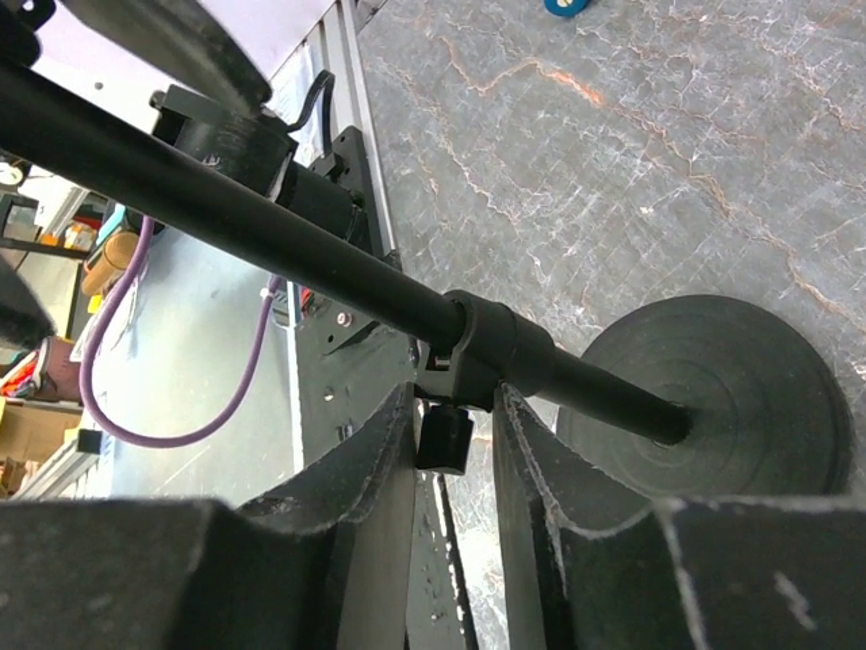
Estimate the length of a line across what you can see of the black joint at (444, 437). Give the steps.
True size ≈ 1.5 cm
Endpoints: (439, 471), (450, 407)
Size in the image = √((450 − 439)² + (471 − 407)²) = 65 px
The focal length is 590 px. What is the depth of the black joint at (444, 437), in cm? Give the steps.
Distance from the camera = focal length × true size ÷ size in the image = 590 × 1.5 ÷ 65 = 13.6 cm
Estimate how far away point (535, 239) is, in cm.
33.1
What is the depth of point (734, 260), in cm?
25.0
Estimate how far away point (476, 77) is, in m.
0.41
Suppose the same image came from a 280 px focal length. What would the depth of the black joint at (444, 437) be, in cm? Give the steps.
Distance from the camera = focal length × true size ÷ size in the image = 280 × 1.5 ÷ 65 = 6.5 cm
